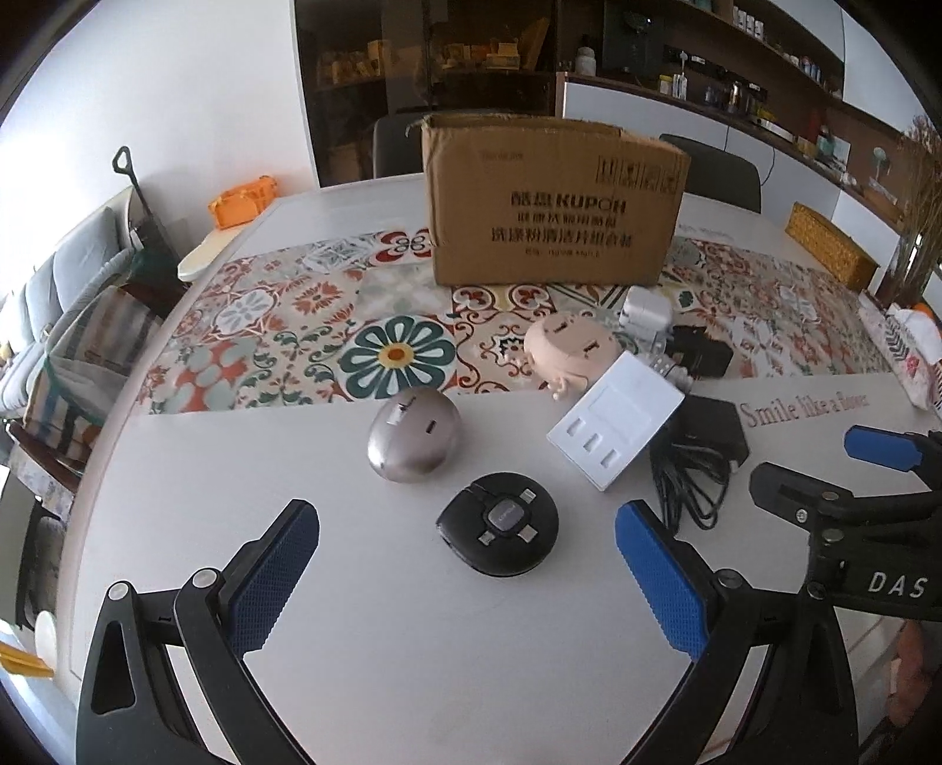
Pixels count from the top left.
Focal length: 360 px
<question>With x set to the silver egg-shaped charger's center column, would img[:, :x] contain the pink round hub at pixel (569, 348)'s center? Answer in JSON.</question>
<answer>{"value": "no"}</answer>
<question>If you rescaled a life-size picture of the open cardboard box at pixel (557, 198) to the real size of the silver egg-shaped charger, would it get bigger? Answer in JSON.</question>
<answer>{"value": "no"}</answer>
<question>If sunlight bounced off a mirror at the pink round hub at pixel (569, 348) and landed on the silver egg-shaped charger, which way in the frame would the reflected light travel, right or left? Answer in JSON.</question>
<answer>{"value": "left"}</answer>
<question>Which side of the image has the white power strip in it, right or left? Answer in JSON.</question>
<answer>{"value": "right"}</answer>
